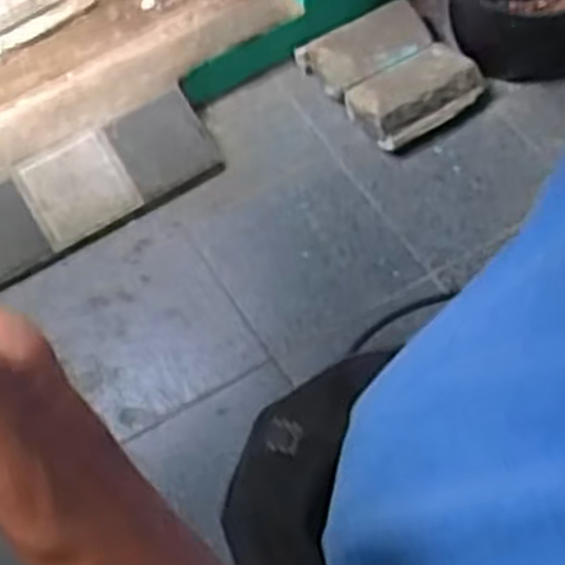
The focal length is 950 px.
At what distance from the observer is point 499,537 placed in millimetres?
315

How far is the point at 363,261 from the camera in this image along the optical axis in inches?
64.81

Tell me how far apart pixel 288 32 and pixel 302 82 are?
9.5 cm

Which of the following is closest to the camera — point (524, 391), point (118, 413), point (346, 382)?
point (524, 391)

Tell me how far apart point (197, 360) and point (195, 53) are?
56.2 centimetres

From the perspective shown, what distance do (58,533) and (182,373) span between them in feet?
4.249

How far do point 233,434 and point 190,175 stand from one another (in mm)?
481

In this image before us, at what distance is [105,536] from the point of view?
0.259 metres

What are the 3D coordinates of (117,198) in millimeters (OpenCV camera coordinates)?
(-293, -148, 1676)

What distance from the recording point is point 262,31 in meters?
1.764

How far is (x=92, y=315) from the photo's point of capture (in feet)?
5.272

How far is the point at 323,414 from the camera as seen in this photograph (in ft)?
1.934

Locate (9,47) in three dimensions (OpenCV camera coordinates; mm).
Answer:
(-548, -470, 1888)

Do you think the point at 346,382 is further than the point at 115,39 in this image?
No

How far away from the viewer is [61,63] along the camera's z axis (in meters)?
1.881

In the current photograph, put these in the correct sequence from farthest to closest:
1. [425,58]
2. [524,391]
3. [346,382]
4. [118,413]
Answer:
1. [425,58]
2. [118,413]
3. [346,382]
4. [524,391]

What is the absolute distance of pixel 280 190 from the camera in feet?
5.556

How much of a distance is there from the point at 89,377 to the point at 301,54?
0.714 meters

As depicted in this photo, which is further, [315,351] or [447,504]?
[315,351]

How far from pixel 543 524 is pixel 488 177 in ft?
4.883

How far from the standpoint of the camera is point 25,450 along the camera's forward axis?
249 mm

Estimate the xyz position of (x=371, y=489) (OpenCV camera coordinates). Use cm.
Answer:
(3.9, 9.2, 42.4)
